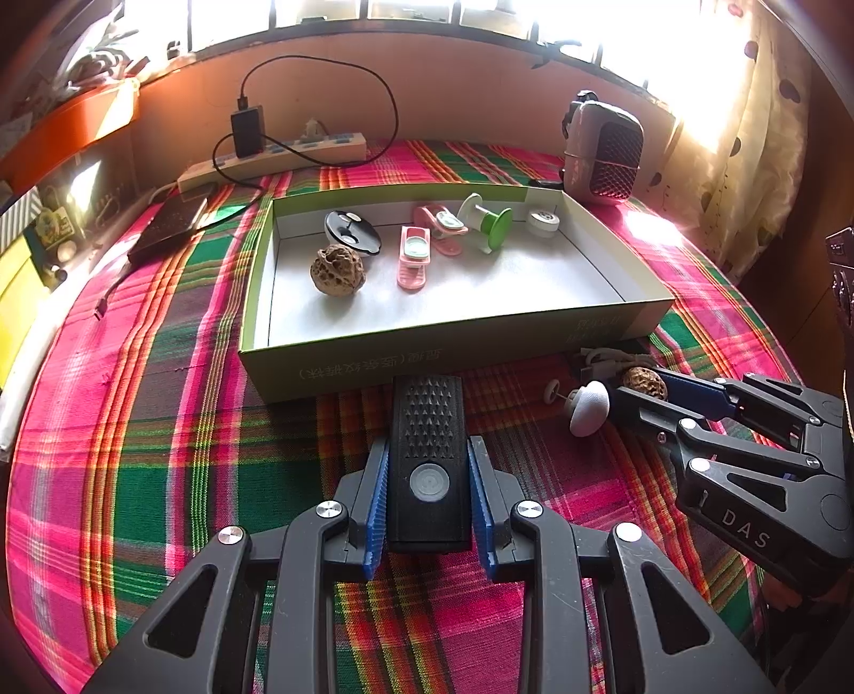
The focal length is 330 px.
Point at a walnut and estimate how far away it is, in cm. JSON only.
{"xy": [336, 268], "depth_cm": 16.4}
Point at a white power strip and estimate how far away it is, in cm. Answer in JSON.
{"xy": [333, 150], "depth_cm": 33.3}
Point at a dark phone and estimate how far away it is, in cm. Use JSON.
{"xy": [176, 220], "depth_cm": 22.7}
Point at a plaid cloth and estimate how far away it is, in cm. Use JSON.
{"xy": [149, 444], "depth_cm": 11.5}
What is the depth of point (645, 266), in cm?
18.4
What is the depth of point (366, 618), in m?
0.088
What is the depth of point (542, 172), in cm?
40.4
